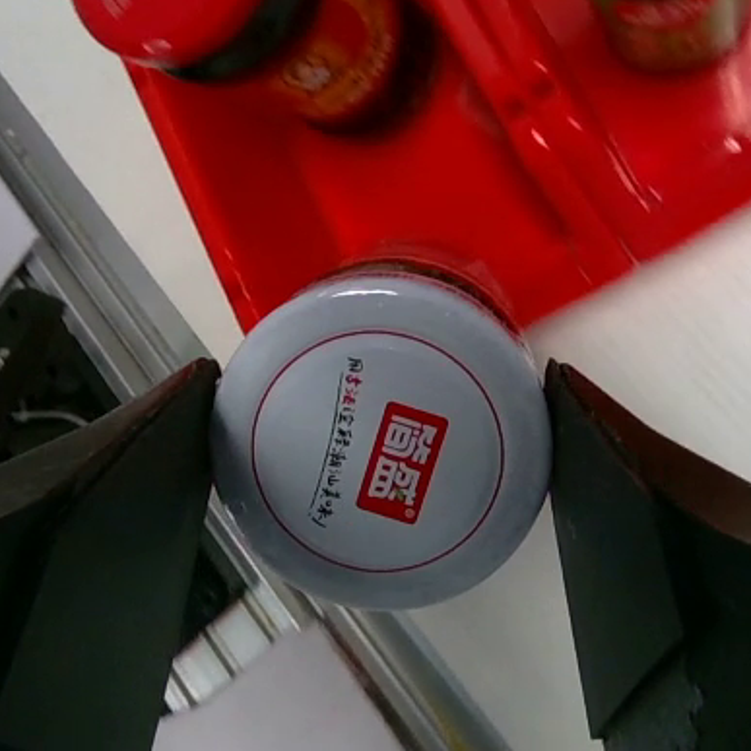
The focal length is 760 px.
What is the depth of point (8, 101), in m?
0.411
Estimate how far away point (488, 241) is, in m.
0.303
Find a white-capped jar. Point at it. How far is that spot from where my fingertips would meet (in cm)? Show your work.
Where the fingertips would meet: at (383, 381), depth ≈ 14.9 cm
White-capped jar: at (383, 441), depth ≈ 12.8 cm
Forward = object depth - fingertip depth = 12.8 - 14.9 = -2.1 cm
Right of the fingertips ≈ 0.1 cm
Down from the fingertips ≈ 0.8 cm
Distance = sqrt(forward^2 + right^2 + down^2) = sqrt((-2.1)^2 + 0.1^2 + 0.8^2) = 2.2 cm
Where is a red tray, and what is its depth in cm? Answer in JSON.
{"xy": [552, 163], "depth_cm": 22.2}
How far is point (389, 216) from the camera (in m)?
0.319
